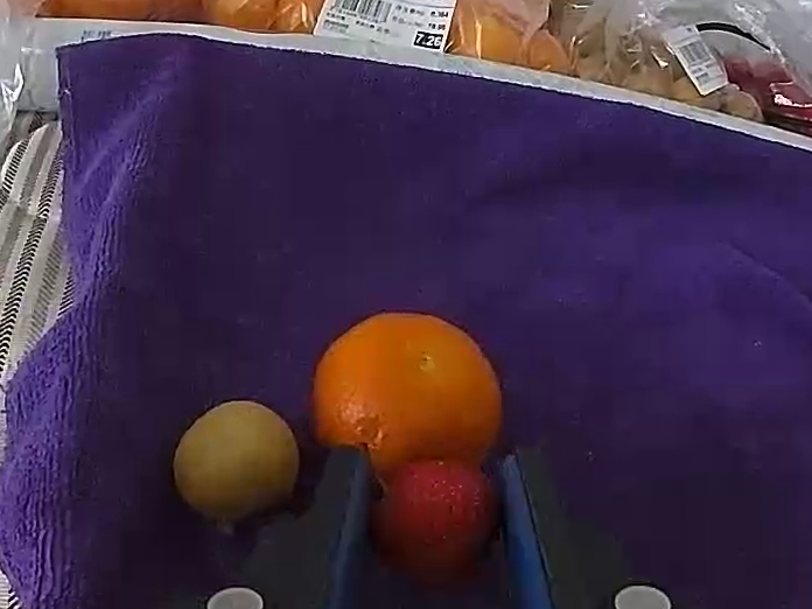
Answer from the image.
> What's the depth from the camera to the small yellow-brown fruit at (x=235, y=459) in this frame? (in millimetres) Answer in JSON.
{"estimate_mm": 129}
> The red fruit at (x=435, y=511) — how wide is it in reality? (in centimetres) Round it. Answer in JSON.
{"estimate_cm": 2}
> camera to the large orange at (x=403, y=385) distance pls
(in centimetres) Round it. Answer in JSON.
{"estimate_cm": 14}
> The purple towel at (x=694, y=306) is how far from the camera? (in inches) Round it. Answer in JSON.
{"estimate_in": 9}
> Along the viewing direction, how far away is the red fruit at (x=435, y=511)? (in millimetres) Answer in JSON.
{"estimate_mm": 109}
